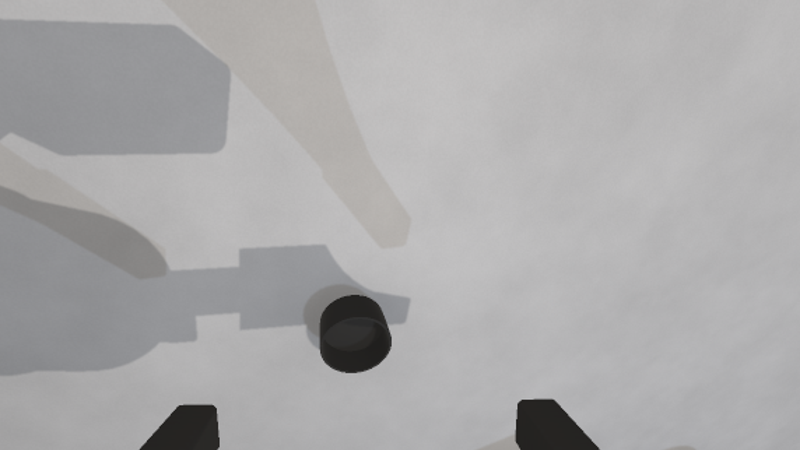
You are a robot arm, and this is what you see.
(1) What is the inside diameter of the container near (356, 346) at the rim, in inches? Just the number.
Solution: 1.2
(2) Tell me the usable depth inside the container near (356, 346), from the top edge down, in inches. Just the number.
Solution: 0.5
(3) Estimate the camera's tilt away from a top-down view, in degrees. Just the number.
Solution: 26
